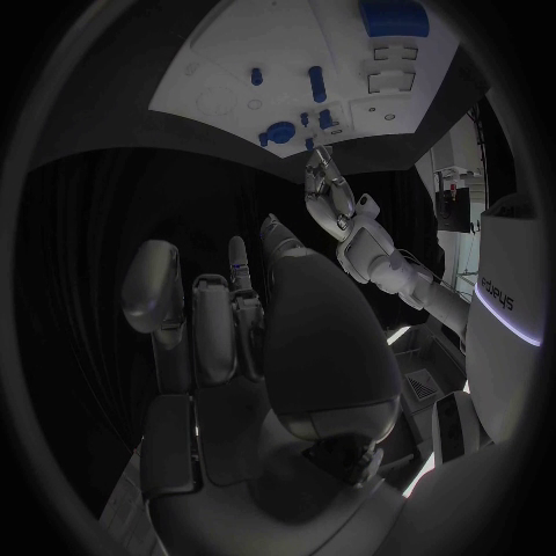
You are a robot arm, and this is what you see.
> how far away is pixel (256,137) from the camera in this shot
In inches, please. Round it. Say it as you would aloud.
twelve inches
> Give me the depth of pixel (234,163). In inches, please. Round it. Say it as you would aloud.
seventeen inches
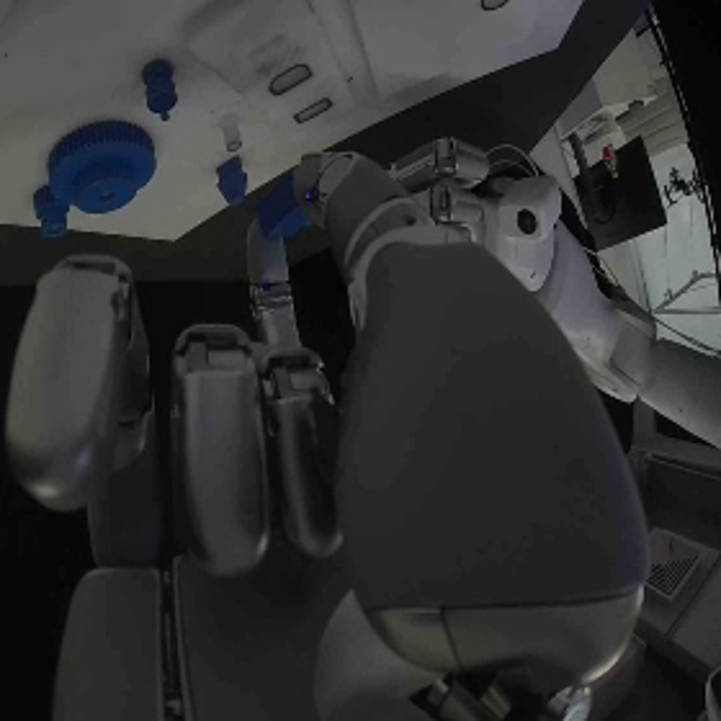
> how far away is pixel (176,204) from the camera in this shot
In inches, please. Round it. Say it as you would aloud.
ten inches
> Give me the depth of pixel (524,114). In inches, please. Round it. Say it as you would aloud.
fourteen inches
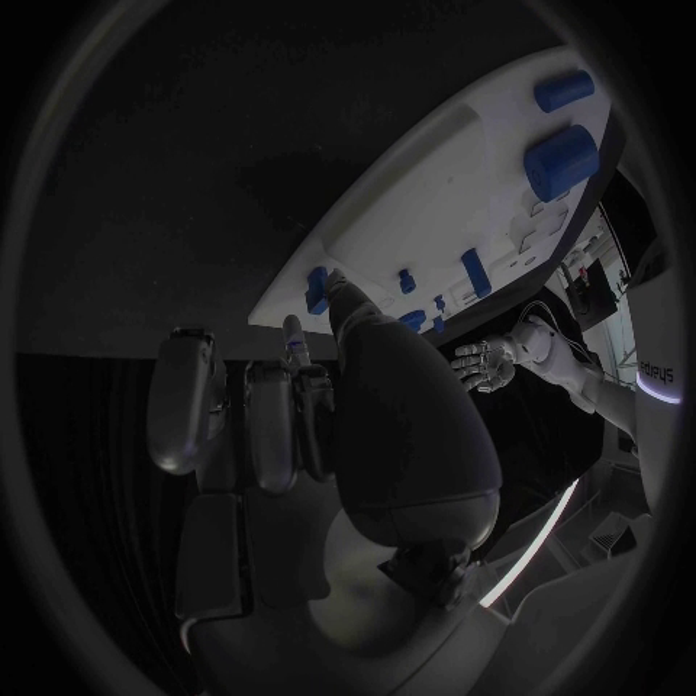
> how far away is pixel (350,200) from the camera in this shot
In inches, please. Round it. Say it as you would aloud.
four inches
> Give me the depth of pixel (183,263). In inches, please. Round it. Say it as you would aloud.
four inches
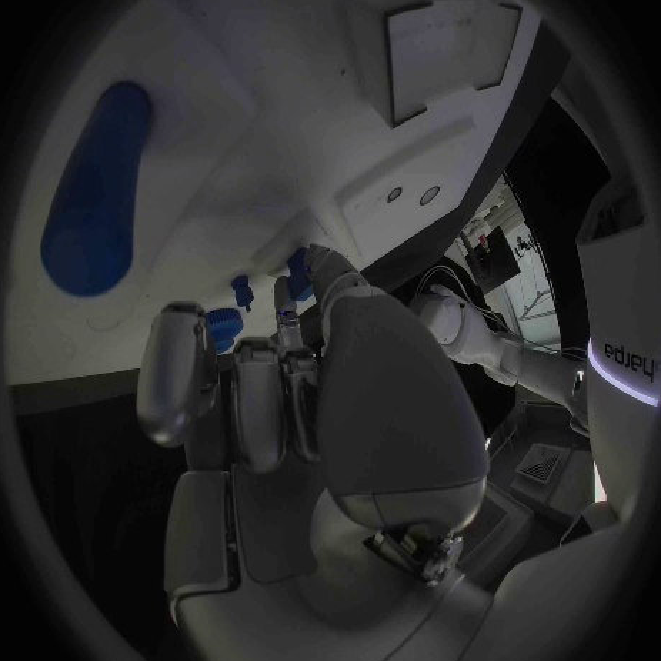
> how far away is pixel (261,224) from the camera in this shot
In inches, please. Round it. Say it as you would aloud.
four inches
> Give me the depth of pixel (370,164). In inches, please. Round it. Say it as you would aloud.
four inches
